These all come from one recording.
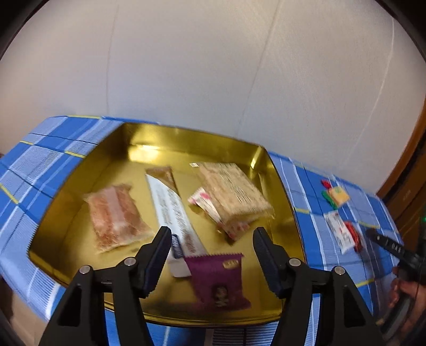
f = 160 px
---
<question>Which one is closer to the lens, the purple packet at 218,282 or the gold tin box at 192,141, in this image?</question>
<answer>The closer one is the purple packet.</answer>
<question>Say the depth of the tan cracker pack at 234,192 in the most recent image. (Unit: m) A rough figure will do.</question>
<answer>Around 0.21 m.</answer>
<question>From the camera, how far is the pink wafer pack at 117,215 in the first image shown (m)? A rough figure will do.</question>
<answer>Depth: 0.16 m.</answer>
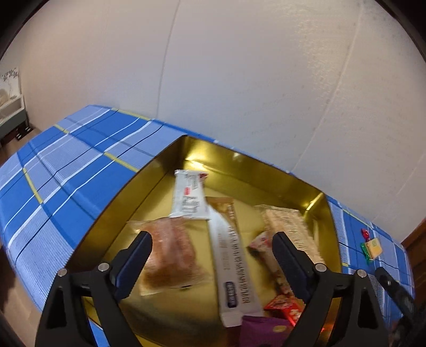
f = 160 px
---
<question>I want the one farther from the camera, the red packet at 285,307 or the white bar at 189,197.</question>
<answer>The more distant is the white bar.</answer>
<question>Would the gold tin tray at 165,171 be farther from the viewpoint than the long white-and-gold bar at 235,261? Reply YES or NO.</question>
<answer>YES</answer>
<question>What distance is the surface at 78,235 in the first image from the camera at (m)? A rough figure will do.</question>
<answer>Estimated at 0.15 m.</answer>
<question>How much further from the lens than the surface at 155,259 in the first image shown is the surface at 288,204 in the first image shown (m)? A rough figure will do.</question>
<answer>My estimate is 0.12 m.</answer>
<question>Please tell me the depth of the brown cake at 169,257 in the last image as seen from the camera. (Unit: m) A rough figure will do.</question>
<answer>The depth is 0.15 m.</answer>
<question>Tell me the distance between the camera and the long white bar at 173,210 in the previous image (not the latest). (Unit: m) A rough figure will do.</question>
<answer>About 0.20 m.</answer>
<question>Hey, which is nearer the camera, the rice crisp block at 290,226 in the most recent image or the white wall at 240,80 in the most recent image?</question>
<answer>The rice crisp block is nearer.</answer>
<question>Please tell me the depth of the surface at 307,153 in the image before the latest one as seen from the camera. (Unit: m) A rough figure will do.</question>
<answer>I'd say 0.43 m.</answer>
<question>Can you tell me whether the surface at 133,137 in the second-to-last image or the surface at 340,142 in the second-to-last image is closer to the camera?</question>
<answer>The surface at 133,137 in the second-to-last image, I think.</answer>
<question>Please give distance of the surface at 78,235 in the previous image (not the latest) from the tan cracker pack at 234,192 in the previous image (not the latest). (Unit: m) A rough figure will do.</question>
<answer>~0.21 m</answer>
